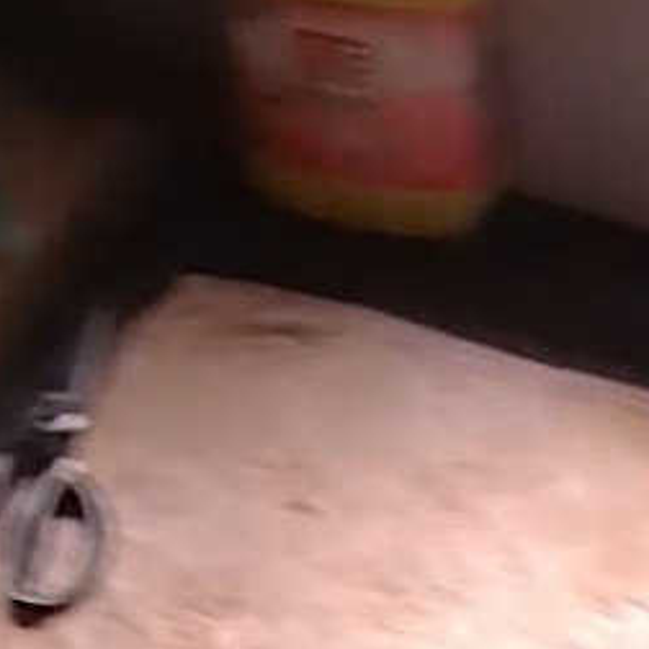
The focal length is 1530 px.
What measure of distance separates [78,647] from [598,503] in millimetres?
243

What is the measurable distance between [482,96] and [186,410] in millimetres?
219

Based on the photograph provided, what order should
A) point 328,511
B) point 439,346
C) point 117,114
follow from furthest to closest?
point 117,114
point 439,346
point 328,511

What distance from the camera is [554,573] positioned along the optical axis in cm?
68.0

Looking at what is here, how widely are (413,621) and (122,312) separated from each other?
0.811ft

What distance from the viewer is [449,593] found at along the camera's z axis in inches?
26.56

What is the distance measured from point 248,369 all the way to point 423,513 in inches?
5.17

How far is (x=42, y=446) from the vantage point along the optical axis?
2.457ft

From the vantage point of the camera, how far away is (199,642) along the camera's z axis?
0.67 metres

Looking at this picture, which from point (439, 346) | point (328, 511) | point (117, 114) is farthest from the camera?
point (117, 114)

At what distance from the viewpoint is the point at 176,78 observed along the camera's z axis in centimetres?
84.9

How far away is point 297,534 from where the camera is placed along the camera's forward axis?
710 mm

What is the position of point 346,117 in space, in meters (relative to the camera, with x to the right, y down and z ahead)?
(0.012, -0.106, 0.809)

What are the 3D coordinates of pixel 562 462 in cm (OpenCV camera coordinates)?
(11.3, 6.5, 72.2)

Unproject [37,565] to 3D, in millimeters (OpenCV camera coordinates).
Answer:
(-126, 107, 686)

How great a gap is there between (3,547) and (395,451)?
0.18 m

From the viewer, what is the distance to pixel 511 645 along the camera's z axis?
653 millimetres

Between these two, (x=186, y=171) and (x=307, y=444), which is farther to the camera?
(x=186, y=171)

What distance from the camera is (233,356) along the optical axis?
79.3 centimetres

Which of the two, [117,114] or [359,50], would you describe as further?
[117,114]

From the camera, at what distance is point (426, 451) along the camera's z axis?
0.73 meters

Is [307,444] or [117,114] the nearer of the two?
[307,444]

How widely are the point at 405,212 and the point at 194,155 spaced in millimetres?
120
